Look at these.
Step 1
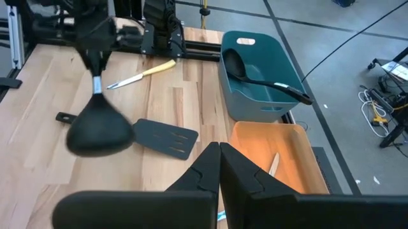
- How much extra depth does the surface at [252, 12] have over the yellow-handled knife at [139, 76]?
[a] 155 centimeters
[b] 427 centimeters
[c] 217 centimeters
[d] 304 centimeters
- c
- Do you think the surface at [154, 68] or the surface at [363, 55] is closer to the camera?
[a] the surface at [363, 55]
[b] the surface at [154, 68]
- b
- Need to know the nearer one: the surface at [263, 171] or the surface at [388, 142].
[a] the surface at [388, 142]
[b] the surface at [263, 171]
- b
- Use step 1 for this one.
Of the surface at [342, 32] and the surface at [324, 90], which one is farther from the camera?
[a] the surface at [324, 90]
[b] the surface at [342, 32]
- b
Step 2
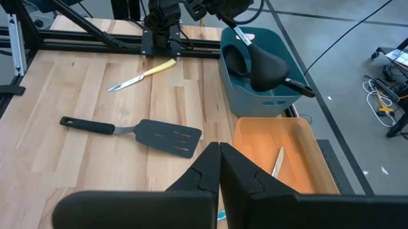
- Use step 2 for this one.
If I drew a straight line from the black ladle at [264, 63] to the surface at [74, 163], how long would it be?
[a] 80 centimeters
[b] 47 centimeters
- b
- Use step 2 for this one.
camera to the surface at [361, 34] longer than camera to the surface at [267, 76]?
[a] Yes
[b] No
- a
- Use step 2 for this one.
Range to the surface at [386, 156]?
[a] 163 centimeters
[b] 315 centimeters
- a
